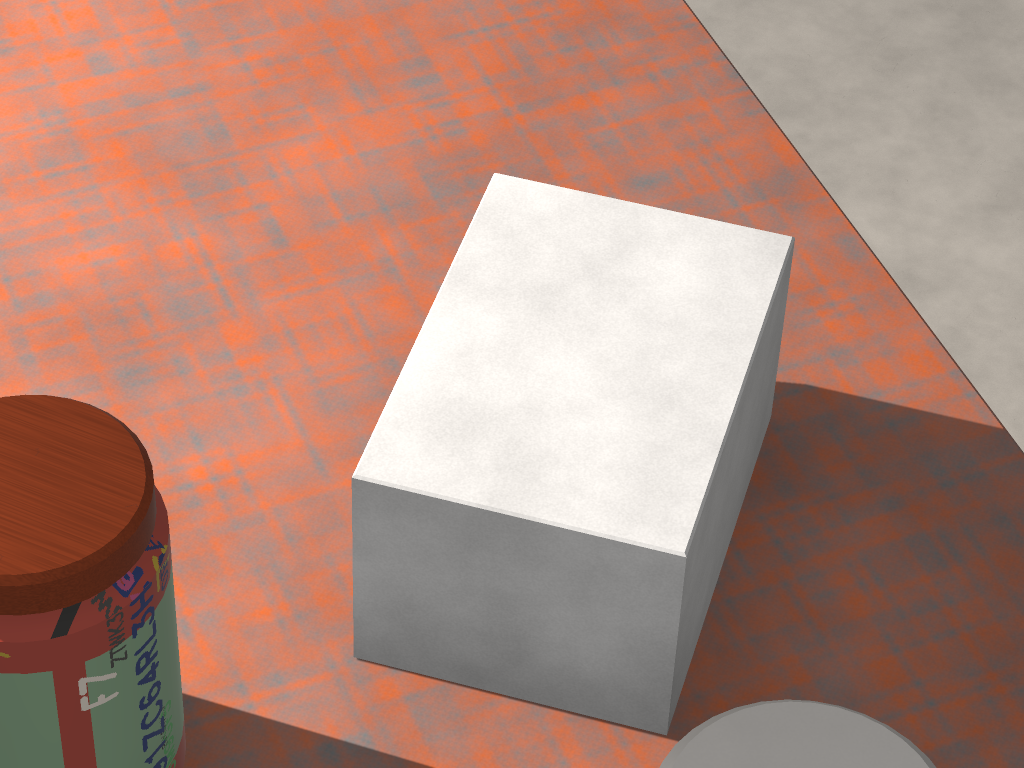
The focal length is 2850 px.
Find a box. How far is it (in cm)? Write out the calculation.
Pixel: (569, 451)
Endpoints: (499, 693), (623, 200)
Span in the image = sqrt((623 - 499)^2 + (693 - 200)^2) = 508 px
True span: about 15.6 cm
Depth = focal length * true span / span in the image = 2850 * 15.6 / 508 = 87.5 cm
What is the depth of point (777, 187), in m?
1.002
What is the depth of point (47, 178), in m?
0.993
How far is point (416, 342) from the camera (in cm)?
82.6
